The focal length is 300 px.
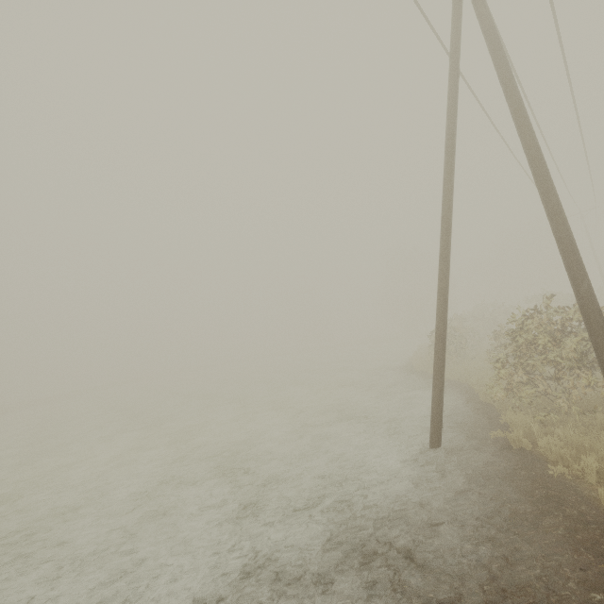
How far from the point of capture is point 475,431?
27.4 feet

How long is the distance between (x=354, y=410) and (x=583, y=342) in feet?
26.9

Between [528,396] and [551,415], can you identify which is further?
[528,396]

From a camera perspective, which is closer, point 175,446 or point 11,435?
point 175,446

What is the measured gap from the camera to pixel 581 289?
534 cm

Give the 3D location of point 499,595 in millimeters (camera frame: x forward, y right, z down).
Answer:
(3541, 2318, 3447)

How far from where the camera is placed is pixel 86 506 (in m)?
8.28

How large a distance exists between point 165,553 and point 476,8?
12536 millimetres

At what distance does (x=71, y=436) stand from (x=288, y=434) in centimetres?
1620

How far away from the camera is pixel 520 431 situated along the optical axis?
23.3 feet

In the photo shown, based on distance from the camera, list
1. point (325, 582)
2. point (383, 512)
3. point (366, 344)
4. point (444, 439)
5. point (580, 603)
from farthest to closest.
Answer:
point (366, 344)
point (444, 439)
point (383, 512)
point (325, 582)
point (580, 603)

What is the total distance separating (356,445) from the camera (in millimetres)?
9039

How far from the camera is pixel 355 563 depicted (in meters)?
4.45

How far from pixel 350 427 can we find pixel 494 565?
23.2ft

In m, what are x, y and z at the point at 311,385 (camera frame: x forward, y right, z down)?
(22.16, 0.73, 6.13)

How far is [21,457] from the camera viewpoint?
15.5 m

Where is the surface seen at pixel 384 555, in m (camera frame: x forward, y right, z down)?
(4.51, 1.23, 3.79)

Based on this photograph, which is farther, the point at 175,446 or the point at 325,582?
the point at 175,446

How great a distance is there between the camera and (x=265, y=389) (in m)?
25.0

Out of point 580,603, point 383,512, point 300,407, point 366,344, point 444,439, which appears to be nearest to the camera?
point 580,603

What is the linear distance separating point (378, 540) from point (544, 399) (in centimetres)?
675

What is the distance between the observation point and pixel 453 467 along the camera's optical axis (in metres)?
6.67

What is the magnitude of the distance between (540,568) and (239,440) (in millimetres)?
10013
